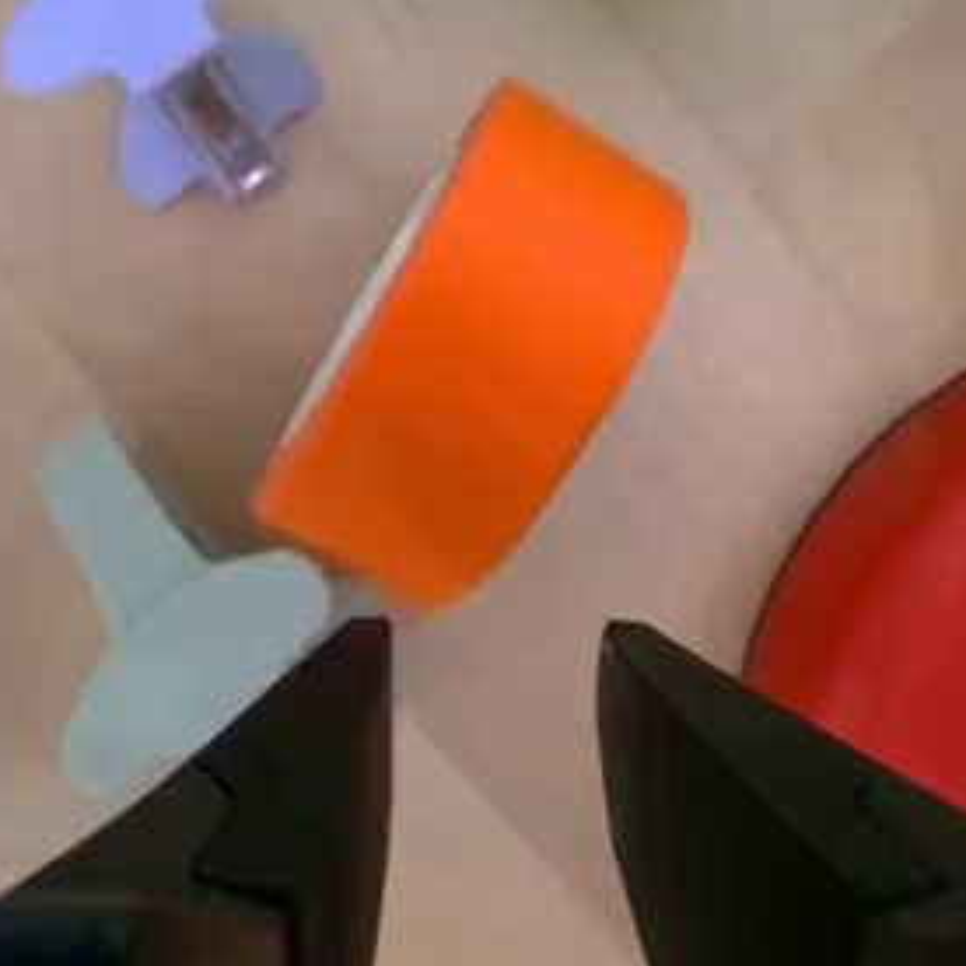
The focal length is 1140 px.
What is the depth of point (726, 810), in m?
0.075
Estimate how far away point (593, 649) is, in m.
0.181
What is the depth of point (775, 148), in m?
0.172
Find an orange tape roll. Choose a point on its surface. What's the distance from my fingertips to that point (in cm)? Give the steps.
Where the fingertips would meet: at (511, 677), depth ≈ 10.9 cm
Orange tape roll: at (502, 320), depth ≈ 11.4 cm
Ahead = object depth - fingertip depth = 11.4 - 10.9 = 0.5 cm
Right of the fingertips ≈ 0.0 cm
Down from the fingertips ≈ -3.5 cm
Distance = √(ahead² + right² + down²) = √(0.5² + 0.0² + (-3.5)²) = 3.5 cm
